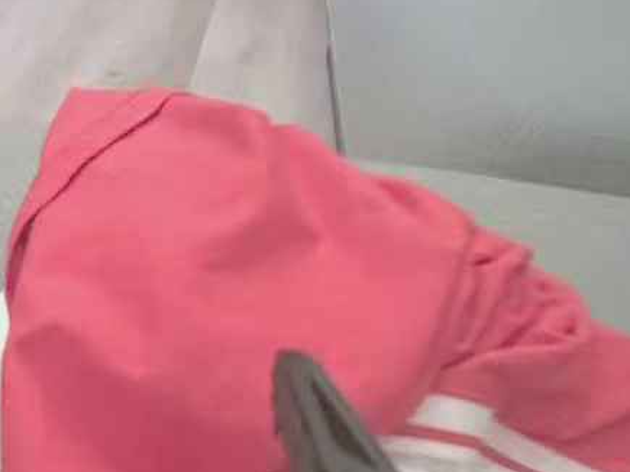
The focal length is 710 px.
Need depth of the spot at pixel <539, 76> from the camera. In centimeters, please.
Along the camera's viewing axis, the spot at pixel <539, 76> is 67.8 centimeters out.
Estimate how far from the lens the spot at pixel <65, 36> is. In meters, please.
The spot at pixel <65, 36> appears at a camera distance of 1.461 meters.
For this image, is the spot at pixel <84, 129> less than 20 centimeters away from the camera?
No
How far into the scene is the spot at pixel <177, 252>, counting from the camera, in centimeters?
The distance between the lens and the spot at pixel <177, 252> is 19.4 centimeters.
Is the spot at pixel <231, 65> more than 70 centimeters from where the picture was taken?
Yes
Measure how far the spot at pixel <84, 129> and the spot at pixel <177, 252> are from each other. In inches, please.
The distance of the spot at pixel <84, 129> from the spot at pixel <177, 252> is about 3.3 inches.
